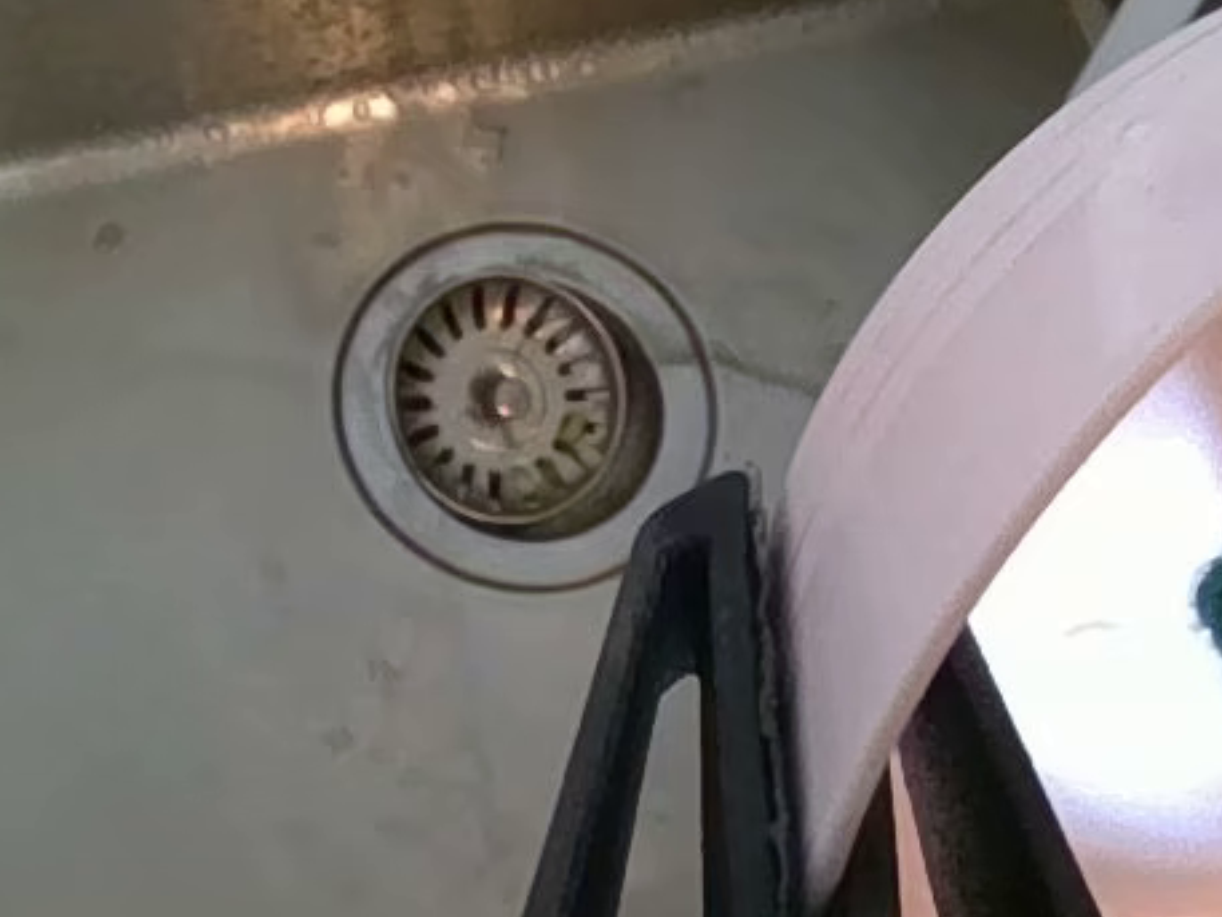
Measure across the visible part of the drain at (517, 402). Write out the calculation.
Actual size ≈ 11.5 cm
Endpoints: (398, 533), (638, 271)
Size in pixels = √((638 − 398)² + (533 − 271)²) = 355 px
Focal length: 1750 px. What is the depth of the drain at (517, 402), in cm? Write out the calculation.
Distance from the camera = focal length × actual size / size in pixels = 1750 × 11.5 / 355 = 56.7 cm
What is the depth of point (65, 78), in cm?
48.6
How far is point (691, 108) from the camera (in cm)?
56.9
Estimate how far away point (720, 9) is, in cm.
56.4
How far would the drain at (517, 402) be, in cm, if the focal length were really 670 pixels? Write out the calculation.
Distance from the camera = focal length × actual size / size in pixels = 670 × 11.5 / 355 = 21.7 cm
